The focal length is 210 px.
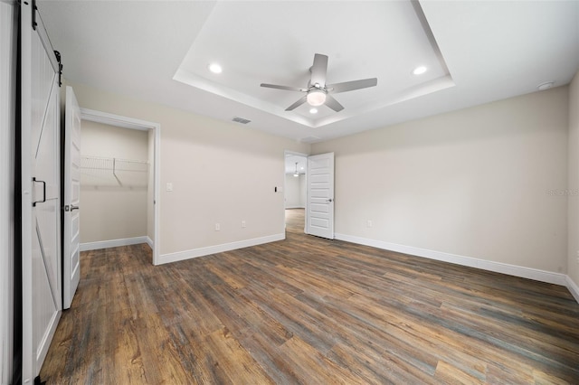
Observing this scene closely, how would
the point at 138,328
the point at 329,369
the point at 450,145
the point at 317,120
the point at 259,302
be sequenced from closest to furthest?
the point at 329,369 → the point at 138,328 → the point at 259,302 → the point at 450,145 → the point at 317,120

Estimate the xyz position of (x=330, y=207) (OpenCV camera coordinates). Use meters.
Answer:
(1.00, 0.36, 5.02)

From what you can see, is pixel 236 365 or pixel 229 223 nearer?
pixel 236 365

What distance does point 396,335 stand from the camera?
1654 mm

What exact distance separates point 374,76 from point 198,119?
112 inches

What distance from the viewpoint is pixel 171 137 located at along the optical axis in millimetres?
3316

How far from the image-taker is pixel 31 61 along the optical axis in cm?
115

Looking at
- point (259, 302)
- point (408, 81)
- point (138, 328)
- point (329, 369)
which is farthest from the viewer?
point (408, 81)

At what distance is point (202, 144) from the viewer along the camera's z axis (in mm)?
3643

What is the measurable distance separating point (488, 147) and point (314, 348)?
143 inches

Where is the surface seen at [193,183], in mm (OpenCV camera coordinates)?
(-1658, -148, 3553)

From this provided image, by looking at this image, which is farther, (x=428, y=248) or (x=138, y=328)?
(x=428, y=248)

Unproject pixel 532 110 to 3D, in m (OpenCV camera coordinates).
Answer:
(3.22, -1.08, 2.73)

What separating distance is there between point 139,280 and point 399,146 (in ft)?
15.3

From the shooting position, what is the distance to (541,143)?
2.68 m

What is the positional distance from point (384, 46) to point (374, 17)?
44 centimetres

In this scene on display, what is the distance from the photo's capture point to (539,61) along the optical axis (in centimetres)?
208

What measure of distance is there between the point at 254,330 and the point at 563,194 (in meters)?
3.96

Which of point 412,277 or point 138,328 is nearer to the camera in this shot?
point 138,328

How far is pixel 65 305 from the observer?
1920 mm

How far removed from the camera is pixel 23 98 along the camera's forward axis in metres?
1.09

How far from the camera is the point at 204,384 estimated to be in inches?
48.3

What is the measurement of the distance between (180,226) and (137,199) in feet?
5.99
